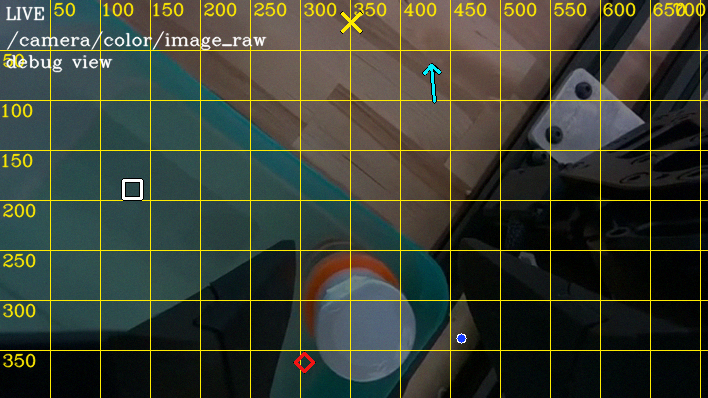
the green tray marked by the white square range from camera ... 18.1 centimetres
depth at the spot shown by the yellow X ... 20.0 centimetres
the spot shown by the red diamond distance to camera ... 18.9 centimetres
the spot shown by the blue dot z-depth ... 20.1 centimetres
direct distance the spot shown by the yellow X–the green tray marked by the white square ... 14.6 centimetres
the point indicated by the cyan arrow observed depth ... 20.6 centimetres
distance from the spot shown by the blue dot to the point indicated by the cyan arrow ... 15.6 centimetres
